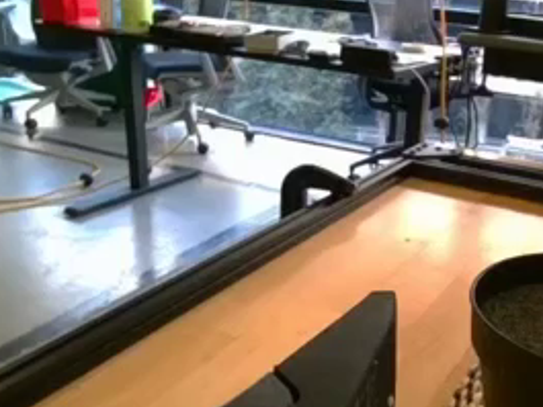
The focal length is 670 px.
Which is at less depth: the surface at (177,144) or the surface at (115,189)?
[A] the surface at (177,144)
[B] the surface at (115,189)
[B] the surface at (115,189)
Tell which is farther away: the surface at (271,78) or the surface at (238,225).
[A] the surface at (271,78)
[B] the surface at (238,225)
[A] the surface at (271,78)
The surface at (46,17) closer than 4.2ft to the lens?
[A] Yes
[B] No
[B] No
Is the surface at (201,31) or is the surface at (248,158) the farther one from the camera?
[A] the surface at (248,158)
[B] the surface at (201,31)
[A] the surface at (248,158)
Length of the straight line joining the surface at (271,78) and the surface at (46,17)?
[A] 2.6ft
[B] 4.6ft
[B] 4.6ft
